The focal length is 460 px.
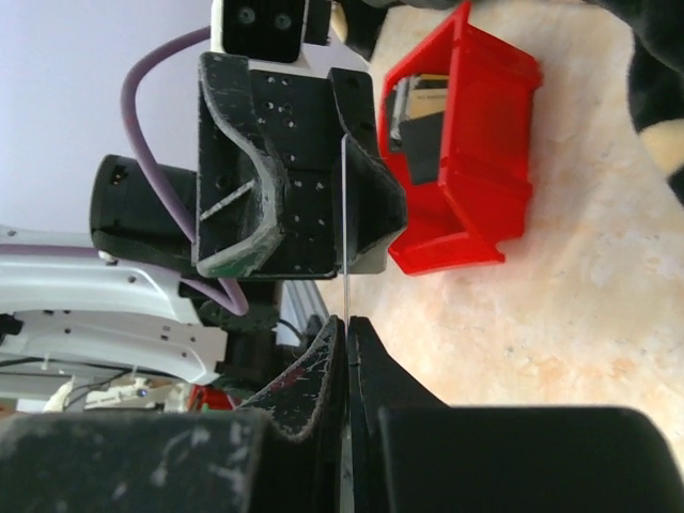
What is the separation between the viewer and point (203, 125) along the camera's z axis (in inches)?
7.96

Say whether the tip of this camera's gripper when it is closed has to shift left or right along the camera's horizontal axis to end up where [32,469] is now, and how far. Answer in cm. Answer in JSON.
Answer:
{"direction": "left", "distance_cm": 2.4}

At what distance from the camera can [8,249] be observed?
0.344 metres

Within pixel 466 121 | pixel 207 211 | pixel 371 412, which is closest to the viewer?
pixel 371 412

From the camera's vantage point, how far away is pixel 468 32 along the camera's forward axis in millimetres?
315

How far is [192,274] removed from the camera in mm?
327

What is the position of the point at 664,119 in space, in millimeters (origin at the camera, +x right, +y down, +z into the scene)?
(169, -72, 233)

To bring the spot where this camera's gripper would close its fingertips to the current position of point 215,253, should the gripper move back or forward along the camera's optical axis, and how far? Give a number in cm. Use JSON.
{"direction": "forward", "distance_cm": 4.2}

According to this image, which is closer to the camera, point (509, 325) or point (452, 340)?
point (509, 325)

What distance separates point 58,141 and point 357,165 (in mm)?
673

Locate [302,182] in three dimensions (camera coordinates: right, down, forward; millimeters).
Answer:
(-18, -34, 214)

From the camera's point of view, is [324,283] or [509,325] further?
[324,283]

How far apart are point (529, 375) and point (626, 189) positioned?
12.9 cm

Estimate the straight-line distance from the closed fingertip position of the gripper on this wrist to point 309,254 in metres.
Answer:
0.065

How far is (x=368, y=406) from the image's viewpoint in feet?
0.254

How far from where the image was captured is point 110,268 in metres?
0.343

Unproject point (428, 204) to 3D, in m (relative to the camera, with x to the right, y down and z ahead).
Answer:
(0.078, -0.047, 0.413)

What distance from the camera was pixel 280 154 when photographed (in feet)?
0.707

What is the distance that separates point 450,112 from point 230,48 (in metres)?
0.144

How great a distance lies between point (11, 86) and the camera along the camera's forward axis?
0.641 metres

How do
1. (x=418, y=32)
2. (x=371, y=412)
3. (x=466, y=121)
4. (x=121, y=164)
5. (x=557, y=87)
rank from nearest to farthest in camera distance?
(x=371, y=412) < (x=121, y=164) < (x=466, y=121) < (x=557, y=87) < (x=418, y=32)

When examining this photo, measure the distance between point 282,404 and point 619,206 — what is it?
0.837 feet

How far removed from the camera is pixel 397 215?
0.143 meters

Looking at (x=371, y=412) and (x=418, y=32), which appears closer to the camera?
(x=371, y=412)

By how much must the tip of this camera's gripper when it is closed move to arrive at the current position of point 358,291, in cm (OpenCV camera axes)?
(1.8, 2.1, 42.2)

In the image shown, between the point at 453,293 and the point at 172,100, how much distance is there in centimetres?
53.5

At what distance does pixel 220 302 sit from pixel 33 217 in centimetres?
53.5
